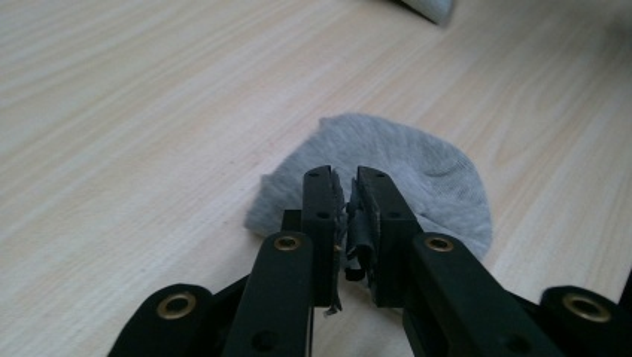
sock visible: true
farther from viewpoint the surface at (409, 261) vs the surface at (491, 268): the surface at (491, 268)
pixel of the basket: no basket visible
